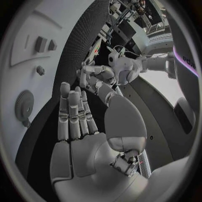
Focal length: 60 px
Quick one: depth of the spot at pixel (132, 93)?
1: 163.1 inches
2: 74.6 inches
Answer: 2: 74.6 inches
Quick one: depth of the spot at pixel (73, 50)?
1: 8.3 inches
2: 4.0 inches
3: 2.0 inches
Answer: 1: 8.3 inches
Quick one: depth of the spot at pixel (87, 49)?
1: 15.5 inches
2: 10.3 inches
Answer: 1: 15.5 inches
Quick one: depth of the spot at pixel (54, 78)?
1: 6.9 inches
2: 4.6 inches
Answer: 1: 6.9 inches
